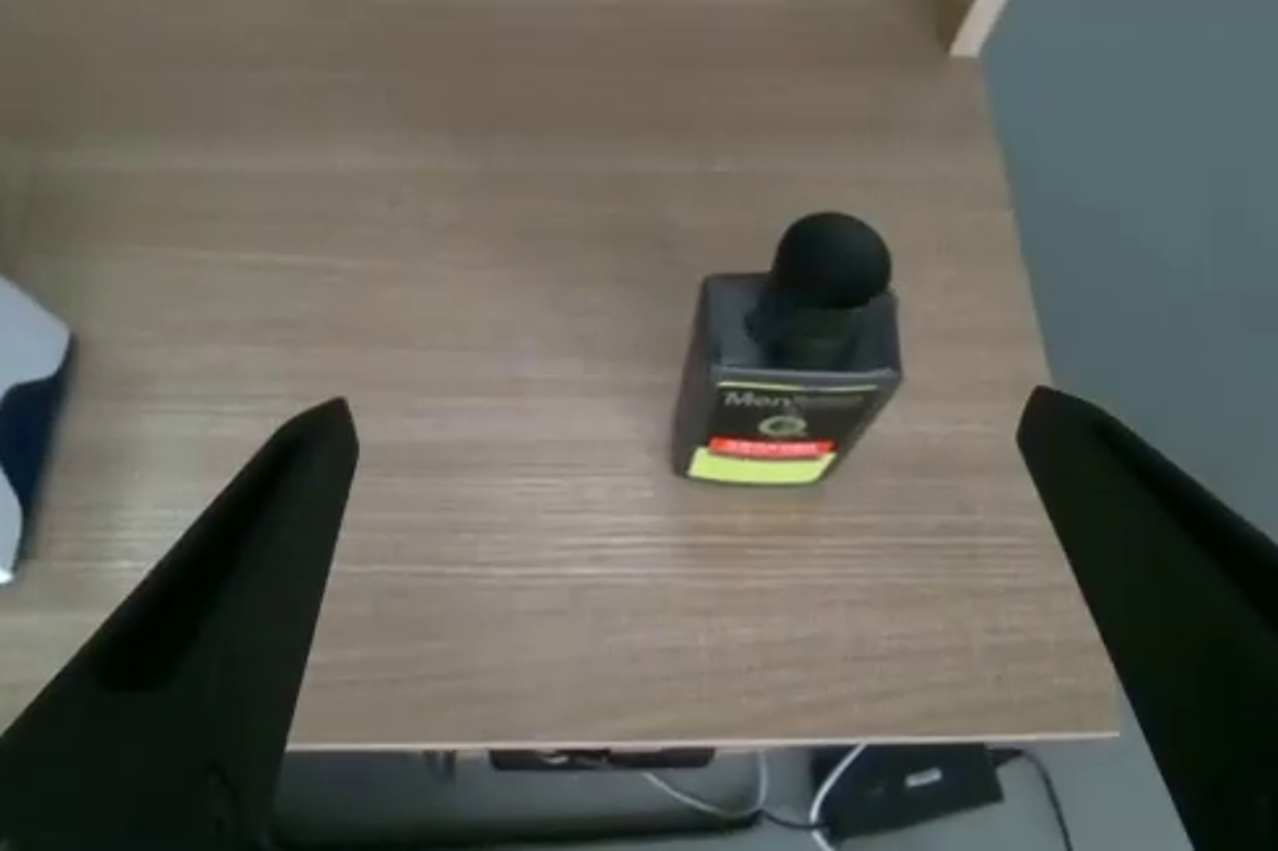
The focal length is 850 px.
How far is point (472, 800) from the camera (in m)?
0.96
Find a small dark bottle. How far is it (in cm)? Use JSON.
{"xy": [795, 363], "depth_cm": 24.8}
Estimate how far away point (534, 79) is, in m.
0.43
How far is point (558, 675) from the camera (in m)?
0.32
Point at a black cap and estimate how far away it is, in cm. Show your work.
Location: (831, 271)
Edge pixels: (794, 365), (853, 217)
Size in pixels = √((853 − 794)² + (365 − 217)²) = 159 px
Actual size ≈ 4.4 cm
Depth = focal length × actual size / size in pixels = 850 × 4.4 / 159 = 23.5 cm
